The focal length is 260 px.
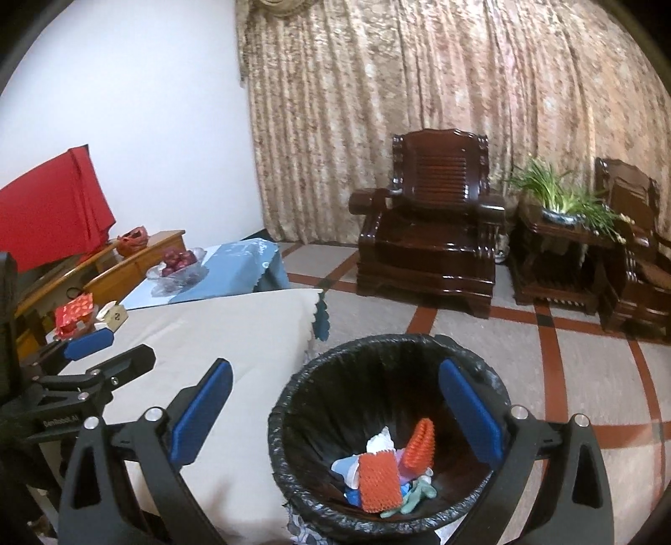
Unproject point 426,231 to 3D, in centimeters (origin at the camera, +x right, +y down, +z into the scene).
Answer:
(54.9, -33.0, 147.0)

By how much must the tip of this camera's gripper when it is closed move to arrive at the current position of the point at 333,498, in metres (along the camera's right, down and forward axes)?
(-0.004, 0.231, 0.115)

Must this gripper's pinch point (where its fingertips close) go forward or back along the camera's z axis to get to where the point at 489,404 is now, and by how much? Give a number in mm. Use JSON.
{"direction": "back", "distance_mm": 52}

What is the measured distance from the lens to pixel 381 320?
1.355 metres

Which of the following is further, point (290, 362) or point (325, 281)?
point (325, 281)

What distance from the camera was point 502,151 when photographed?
54.52 inches

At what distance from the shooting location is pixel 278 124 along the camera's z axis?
2.169 meters

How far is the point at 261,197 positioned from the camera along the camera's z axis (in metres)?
2.679

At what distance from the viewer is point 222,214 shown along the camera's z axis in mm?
2266

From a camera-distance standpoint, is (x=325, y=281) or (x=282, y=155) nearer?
(x=325, y=281)

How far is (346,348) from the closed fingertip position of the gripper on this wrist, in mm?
317

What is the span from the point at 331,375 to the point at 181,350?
379 mm

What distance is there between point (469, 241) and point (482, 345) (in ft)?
1.847

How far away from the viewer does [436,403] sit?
0.411 metres

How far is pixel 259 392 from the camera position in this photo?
0.408 meters

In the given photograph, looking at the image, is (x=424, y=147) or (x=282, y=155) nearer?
(x=424, y=147)

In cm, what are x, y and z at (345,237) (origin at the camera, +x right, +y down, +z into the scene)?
(9.6, -47.3, 245.7)

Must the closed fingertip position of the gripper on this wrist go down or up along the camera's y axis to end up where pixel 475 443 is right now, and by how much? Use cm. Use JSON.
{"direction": "down", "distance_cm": 2.4}

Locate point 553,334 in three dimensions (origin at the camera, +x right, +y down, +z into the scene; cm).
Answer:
(115.2, 25.4, 98.4)

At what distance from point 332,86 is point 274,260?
67.91 inches

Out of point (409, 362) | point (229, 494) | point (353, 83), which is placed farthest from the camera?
point (353, 83)

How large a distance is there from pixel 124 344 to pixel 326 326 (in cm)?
64.1

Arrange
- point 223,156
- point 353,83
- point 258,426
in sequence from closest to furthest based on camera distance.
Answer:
point 258,426 → point 353,83 → point 223,156

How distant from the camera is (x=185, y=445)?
0.215 ft

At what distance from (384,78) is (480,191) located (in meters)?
1.165

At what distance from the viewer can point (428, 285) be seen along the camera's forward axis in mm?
1321

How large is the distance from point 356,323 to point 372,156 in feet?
4.742
